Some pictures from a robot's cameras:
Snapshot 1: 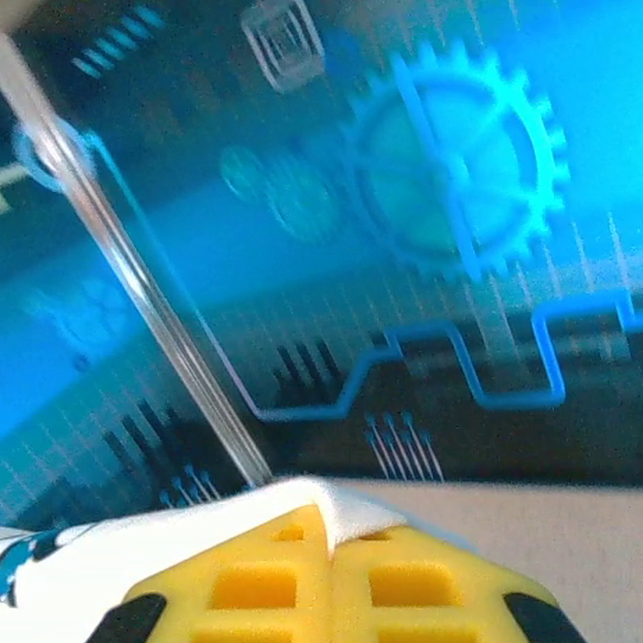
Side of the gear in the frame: right.
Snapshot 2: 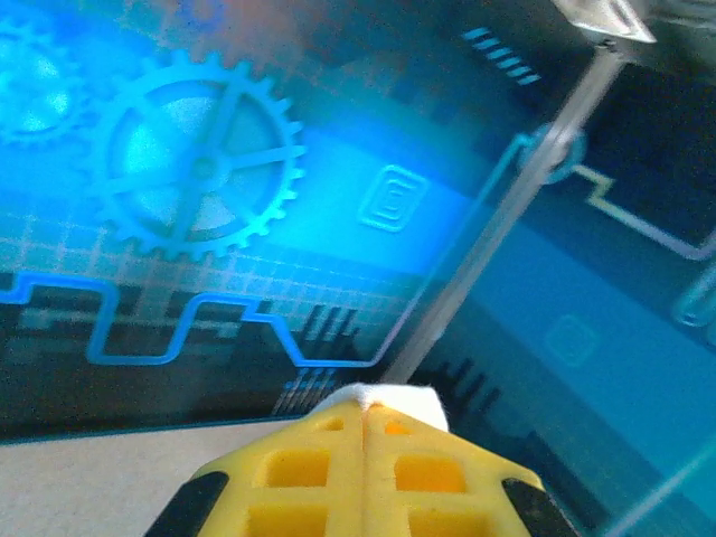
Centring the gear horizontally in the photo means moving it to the right.
